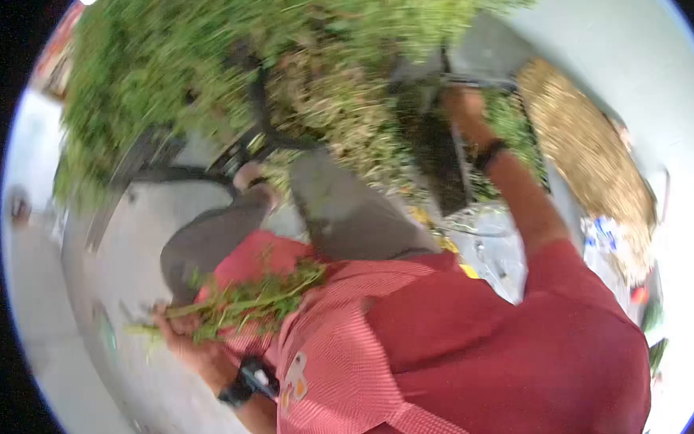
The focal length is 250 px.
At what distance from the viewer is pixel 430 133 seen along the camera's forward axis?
894 mm

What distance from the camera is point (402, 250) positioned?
39.5 cm

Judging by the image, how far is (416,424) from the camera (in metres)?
0.124

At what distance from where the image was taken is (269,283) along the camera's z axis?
33.2 cm

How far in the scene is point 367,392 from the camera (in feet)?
0.534

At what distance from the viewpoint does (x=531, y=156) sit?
2.056ft

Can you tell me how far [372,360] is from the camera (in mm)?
186

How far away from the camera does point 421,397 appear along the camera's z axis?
5.49 inches

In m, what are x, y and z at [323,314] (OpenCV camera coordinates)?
(-0.032, 0.121, 0.288)

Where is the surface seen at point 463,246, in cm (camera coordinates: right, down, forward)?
(47.4, 12.1, 91.4)

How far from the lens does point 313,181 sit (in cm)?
45.6

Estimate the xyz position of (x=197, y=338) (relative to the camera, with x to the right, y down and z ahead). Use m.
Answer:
(-0.212, 0.163, 0.261)
